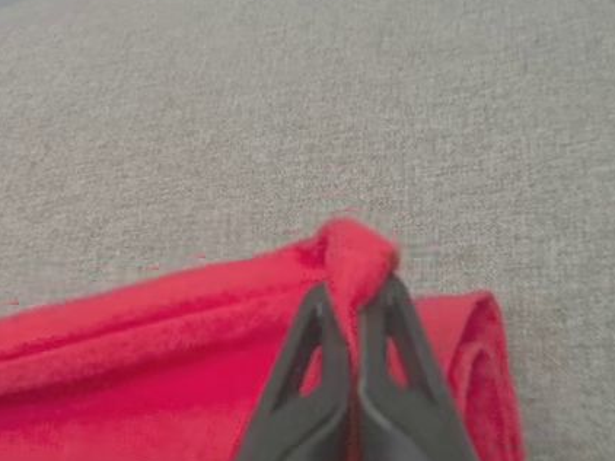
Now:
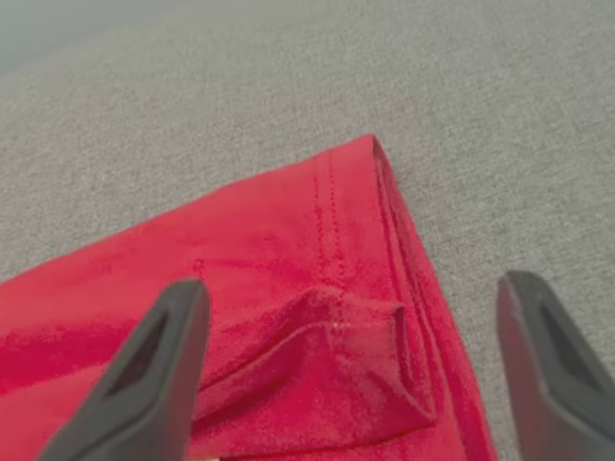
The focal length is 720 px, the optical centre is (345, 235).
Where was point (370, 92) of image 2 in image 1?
[516, 244]
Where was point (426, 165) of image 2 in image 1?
[581, 451]
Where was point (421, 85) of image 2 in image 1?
[599, 260]
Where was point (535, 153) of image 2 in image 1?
out of view
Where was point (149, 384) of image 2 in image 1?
on the gripper
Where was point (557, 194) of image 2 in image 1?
out of view
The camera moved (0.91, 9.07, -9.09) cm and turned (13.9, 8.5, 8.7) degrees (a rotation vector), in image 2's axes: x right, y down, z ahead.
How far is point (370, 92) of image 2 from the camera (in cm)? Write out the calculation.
Match in image 1: (516, 244)
Lens distortion: small
With the camera's turn undone = (516, 244) rotated by (-13.9, -8.5, -8.7) degrees = (422, 402)
Shift in y = 402 - 92 = 310 px
Pixels from centre = 402 - 235 = 167 px
Depth = (focal length * move down - pixels from centre * move ahead) / shift = (720 * 9.07 - 167 * (-9.09)) / 310 = (6530.4 - (-1518.03)) / 310 = 8048.43 / 310 = 26.0 cm
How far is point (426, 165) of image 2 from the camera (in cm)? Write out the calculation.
Match in image 1: (581, 451)
Lens distortion: small
With the camera's turn undone = (581, 451) rotated by (-13.9, -8.5, -8.7) degrees = (530, 611)
Shift in y = 611 - 165 = 446 px
Pixels from centre = 611 - 235 = 376 px
Depth = (focal length * move down - pixels from centre * move ahead) / shift = (720 * 9.07 - 376 * (-9.09)) / 446 = (6530.4 - (-3417.84)) / 446 = 9948.24 / 446 = 22.3 cm
